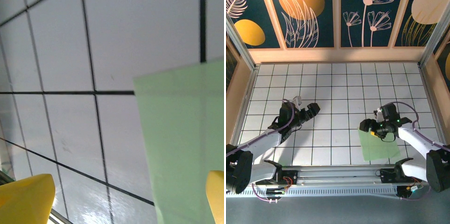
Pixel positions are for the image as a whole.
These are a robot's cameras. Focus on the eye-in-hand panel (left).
Q1. How far is it, along the gripper's heading, from the fingertips to the paper @ (x=209, y=121), in inches? Format: JSON
A1. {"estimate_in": 1.4}

Q2. For pointing straight at the paper @ (x=209, y=121), is the needed shift up or down in the camera frame? Format: JSON
A2. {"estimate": "up"}

Q3. In the left-right direction, how far is the paper @ (x=209, y=121) from the fingers, in inches? Format: JSON Use signs: + is right.
A3. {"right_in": 2.0}

